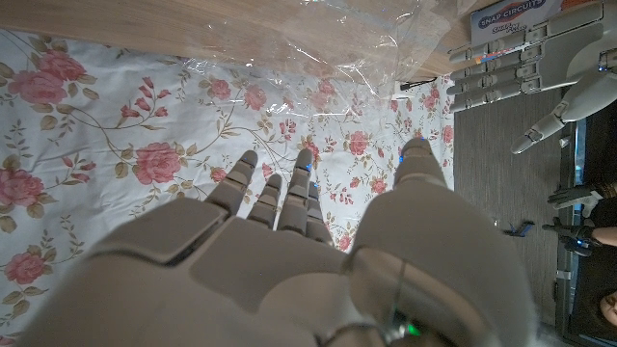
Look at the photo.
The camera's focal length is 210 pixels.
Input: is pixel <224, 26> behind pixel <327, 165> depth-wise
Output: no
Input: Which is closest to the camera between pixel <470, 162> and pixel <213, 48>?
Output: Pixel <213, 48> is nearer the lens.
Input: In the actual world, pixel <154, 149> is how far from pixel <144, 108>?
Output: About 8.0 cm apart.
Input: What's the range from the camera to pixel <144, 108>?
Output: It's about 43.9 cm away.
Input: How far away does pixel <63, 48> sit from the point where this was shot?
Output: That's 37.6 cm.
